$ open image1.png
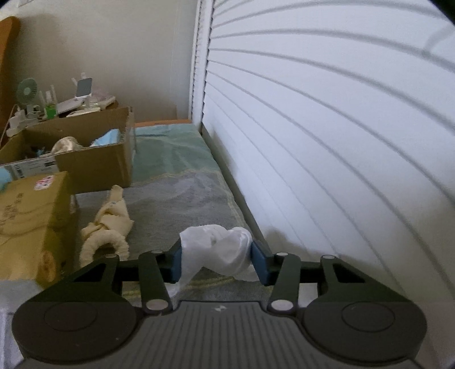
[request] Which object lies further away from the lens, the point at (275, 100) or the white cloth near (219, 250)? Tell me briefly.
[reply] Farther: the point at (275, 100)
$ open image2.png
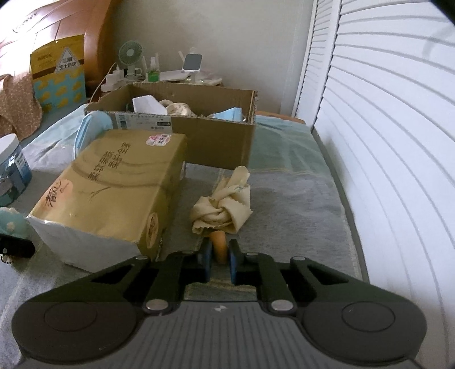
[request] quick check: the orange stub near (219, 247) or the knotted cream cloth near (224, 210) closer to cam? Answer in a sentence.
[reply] I'd say the orange stub.
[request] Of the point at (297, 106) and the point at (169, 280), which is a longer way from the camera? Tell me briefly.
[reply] Farther: the point at (297, 106)
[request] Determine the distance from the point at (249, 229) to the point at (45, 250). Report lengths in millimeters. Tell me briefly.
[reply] Approximately 199mm.
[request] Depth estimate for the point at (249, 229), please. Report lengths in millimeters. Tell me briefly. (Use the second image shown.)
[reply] Roughly 185mm.
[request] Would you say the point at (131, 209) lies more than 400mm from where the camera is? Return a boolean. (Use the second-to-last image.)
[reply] False
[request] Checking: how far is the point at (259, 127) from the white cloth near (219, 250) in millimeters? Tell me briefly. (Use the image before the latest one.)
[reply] Looks like 136mm.
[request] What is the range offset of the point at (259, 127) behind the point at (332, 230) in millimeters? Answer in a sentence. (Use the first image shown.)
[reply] It's 89mm farther away.
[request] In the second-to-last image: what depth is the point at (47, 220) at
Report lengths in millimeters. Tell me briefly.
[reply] 126mm.
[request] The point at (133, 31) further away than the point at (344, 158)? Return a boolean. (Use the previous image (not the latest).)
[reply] True
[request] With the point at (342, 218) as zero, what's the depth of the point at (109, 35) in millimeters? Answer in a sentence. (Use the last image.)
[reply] It's 436mm farther away.
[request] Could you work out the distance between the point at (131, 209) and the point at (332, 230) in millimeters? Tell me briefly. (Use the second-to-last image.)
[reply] roughly 195mm
